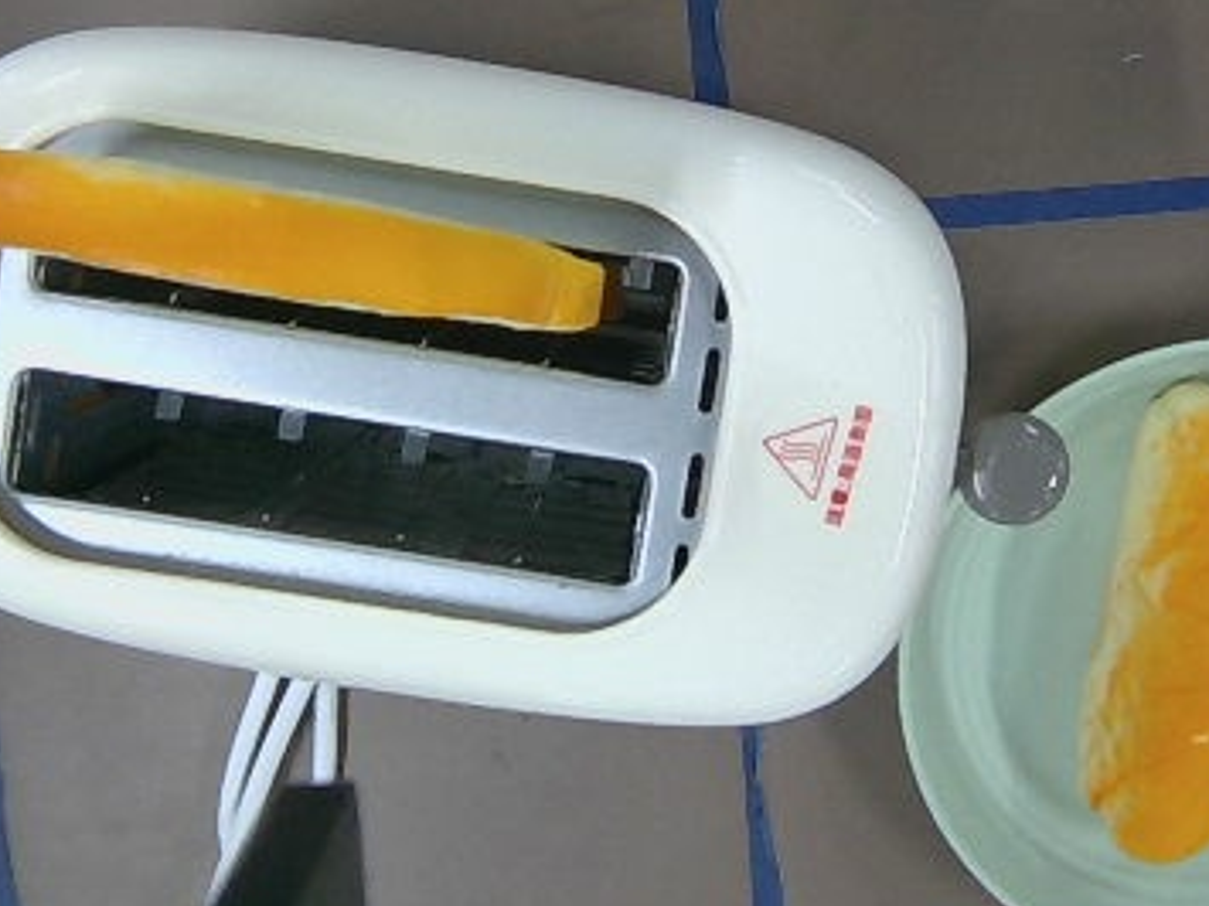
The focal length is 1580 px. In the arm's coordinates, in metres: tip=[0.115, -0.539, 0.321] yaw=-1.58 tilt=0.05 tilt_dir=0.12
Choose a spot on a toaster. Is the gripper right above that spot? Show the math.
Toaster: at (658, 516)
Where the gripper would land: (783, 477)
Error right in the picture ≈ -0.026 m
Error up in the picture ≈ -0.008 m
Picture right, in the arm's axes = (cos(yaw), sin(yaw)) = (cos(-1.58), sin(-1.58)) = (-0.009, -1.000)
Picture up, in the arm's axes = (-sin(yaw), cos(yaw)) = (1.000, -0.009)
Move = error right × picture right + error up × picture up = -0.026 × (-0.009, -1.000) + (-0.008) × (1.000, -0.009) = (-0.008, 0.026) m
Target = tip + move = (0.115, -0.539) + (-0.008, 0.026) = (0.107, -0.513) m
Distance to move = √((-0.008)² + 0.026²) = 0.027 m
Lined up (within 0.02 m)? 0.027 ≥ 0.02, so no
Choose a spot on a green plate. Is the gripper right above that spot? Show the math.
Green plate: at (992, 669)
Where the gripper would land: (783, 477)
Error right in the picture ≈ 0.067 m
Error up in the picture ≈ -0.097 m
Picture right, in the arm's axes = (cos(yaw), sin(yaw)) = (cos(-1.58), sin(-1.58)) = (-0.009, -1.000)
Picture up, in the arm's axes = (-sin(yaw), cos(yaw)) = (1.000, -0.009)
Move = error right × picture right + error up × picture up = 0.067 × (-0.009, -1.000) + (-0.097) × (1.000, -0.009) = (-0.098, -0.066) m
Target = tip + move = (0.115, -0.539) + (-0.098, -0.066) = (0.017, -0.605) m
Distance to move = √((-0.098)² + (-0.066)²) = 0.118 m
Lined up (within 0.02 m)? 0.118 ≥ 0.02, so no
